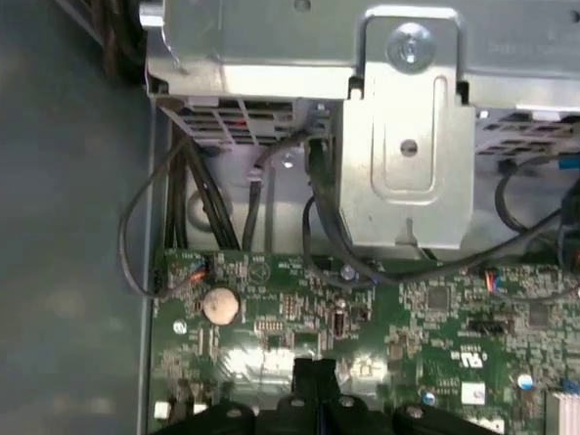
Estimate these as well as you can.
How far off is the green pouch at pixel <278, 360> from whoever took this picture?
No green pouch in this image
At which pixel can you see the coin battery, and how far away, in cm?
<221, 303>, 21.4 centimetres
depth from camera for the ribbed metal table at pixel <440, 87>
Ribbed metal table not found
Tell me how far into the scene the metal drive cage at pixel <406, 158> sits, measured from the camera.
Around 14.0 centimetres
